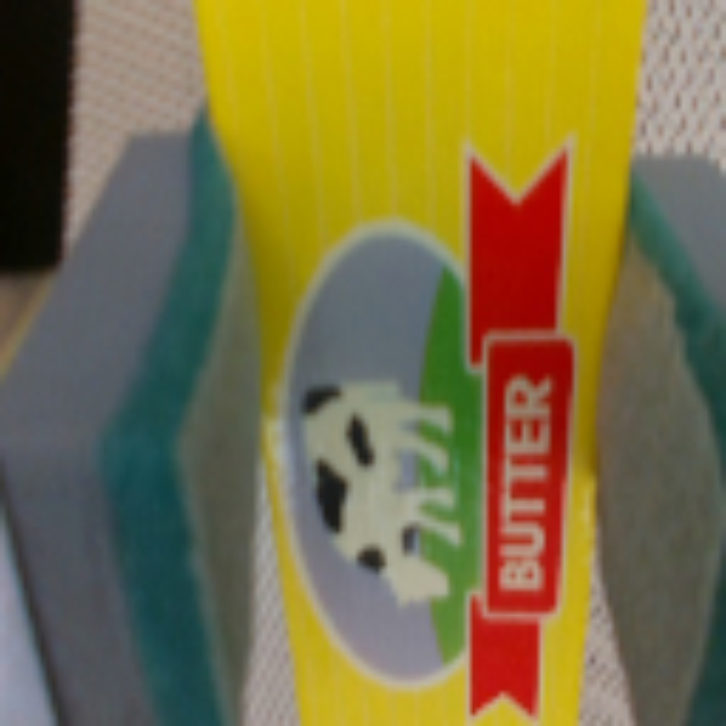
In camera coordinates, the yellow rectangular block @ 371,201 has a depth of 76 mm.
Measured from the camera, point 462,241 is 77 mm away.
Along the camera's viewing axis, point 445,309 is 80 mm out.
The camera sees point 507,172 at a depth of 75 mm.
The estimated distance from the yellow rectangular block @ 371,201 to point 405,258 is 6 mm.
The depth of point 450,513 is 90 mm.
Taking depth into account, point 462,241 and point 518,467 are 24 mm apart.
